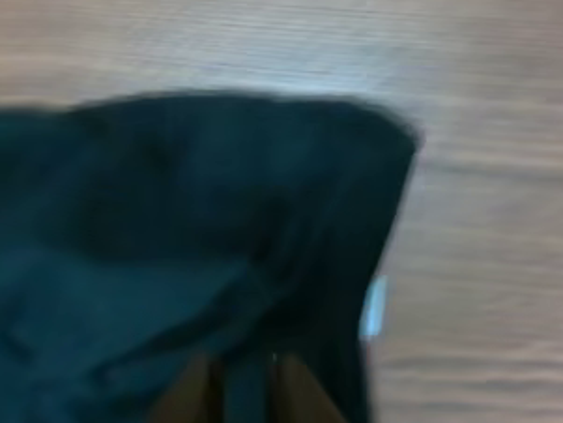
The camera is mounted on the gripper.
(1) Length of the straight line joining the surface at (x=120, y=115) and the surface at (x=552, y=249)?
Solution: 209 mm
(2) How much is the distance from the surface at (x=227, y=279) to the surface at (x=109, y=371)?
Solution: 69 mm
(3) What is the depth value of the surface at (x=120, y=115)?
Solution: 286 mm
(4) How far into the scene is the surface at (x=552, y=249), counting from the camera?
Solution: 284 mm
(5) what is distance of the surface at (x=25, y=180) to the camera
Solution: 284 mm
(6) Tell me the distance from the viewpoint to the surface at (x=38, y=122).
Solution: 286 mm
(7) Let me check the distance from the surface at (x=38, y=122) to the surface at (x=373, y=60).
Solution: 164 mm
